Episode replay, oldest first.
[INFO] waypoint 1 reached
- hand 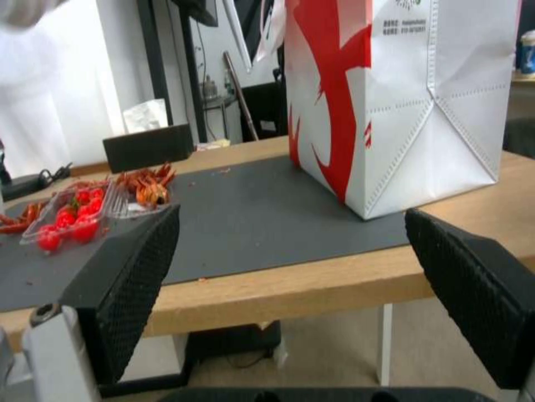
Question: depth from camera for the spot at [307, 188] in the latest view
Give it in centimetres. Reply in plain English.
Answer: The spot at [307, 188] in the latest view appears at a camera distance of 43.0 centimetres.

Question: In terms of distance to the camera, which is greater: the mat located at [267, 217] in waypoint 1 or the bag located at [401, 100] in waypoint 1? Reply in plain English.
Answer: Of the two, the mat located at [267, 217] in waypoint 1 and the bag located at [401, 100] in waypoint 1, the farther is the mat.

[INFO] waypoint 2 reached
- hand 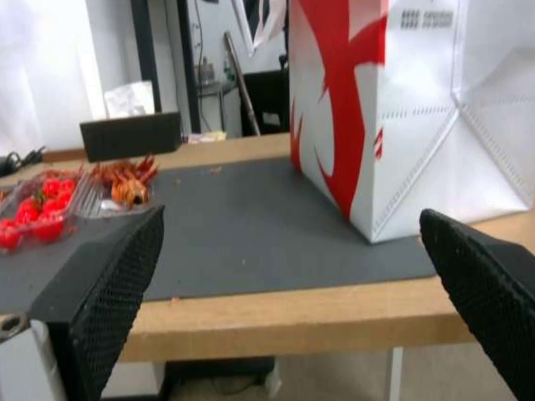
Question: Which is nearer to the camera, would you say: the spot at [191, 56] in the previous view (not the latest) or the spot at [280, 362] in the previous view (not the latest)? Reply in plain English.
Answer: Checking the spot at [191, 56] in the previous view (not the latest) against the spot at [280, 362] in the previous view (not the latest), the one with less depth is the spot at [280, 362] in the previous view (not the latest).

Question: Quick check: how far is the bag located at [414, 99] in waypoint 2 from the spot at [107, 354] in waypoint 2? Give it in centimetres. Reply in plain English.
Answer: The 3D distance between the bag located at [414, 99] in waypoint 2 and the spot at [107, 354] in waypoint 2 comes to 28.1 centimetres.

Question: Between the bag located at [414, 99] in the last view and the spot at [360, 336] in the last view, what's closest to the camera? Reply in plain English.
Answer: Of the bag located at [414, 99] in the last view and the spot at [360, 336] in the last view, the camera is closer to the spot at [360, 336] in the last view.

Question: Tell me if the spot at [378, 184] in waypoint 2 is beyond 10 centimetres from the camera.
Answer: yes

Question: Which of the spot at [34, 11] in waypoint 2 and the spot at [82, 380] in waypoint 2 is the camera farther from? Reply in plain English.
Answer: Of the spot at [34, 11] in waypoint 2 and the spot at [82, 380] in waypoint 2, the one farther from the camera is the spot at [34, 11] in waypoint 2.

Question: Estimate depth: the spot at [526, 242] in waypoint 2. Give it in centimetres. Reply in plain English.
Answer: Judging by eye, the spot at [526, 242] in waypoint 2 is 27.4 centimetres from the camera.

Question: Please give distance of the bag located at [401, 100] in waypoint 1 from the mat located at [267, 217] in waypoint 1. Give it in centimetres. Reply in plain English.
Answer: Taking depth into account, the bag located at [401, 100] in waypoint 1 and the mat located at [267, 217] in waypoint 1 are 18.7 centimetres apart.

